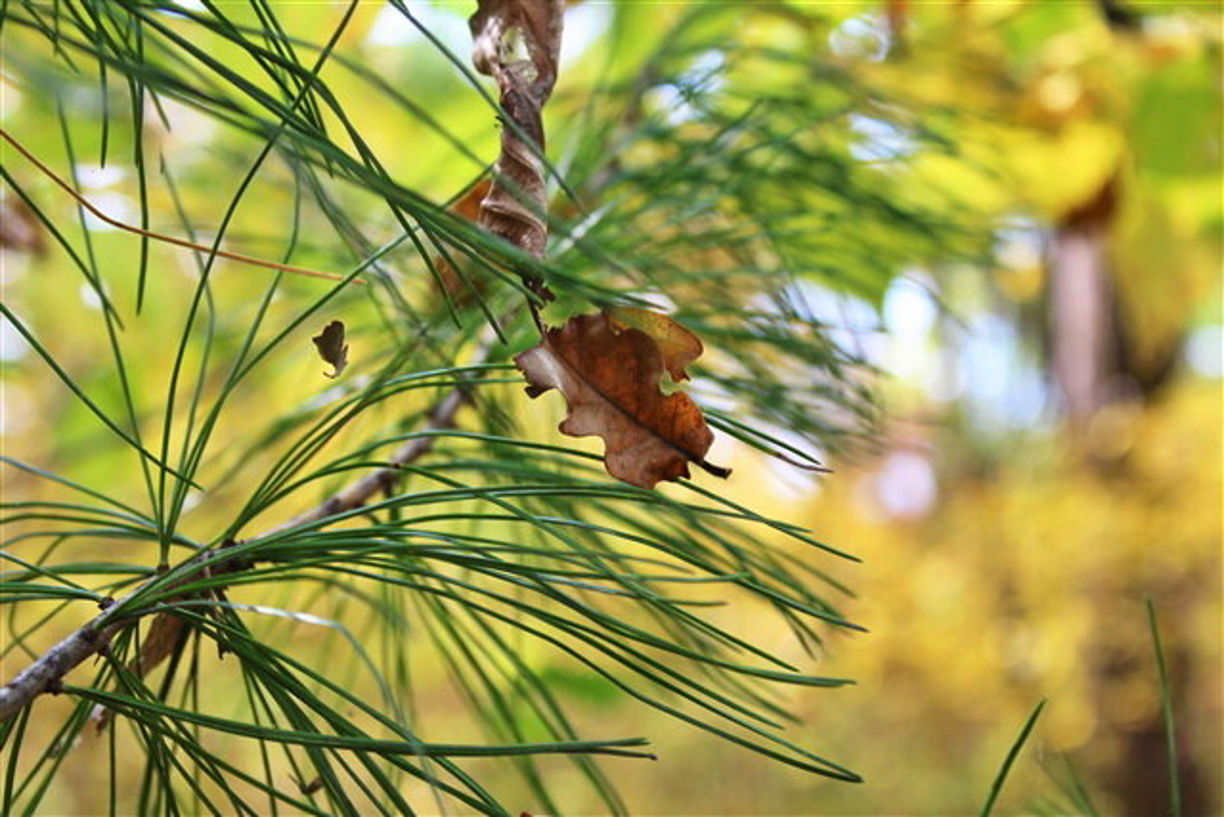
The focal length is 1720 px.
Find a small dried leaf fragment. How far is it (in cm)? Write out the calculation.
Location: (620, 398)
Edge pixels: (547, 331), (725, 475)
Apparent size = sqrt((725 - 547)^2 + (475 - 331)^2) = 229 px
True size ≈ 5.0 cm
Depth = focal length * true size / apparent size = 1720 * 5.0 / 229 = 37.6 cm
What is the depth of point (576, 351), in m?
0.377
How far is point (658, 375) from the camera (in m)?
0.375
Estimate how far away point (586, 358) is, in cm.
37.8
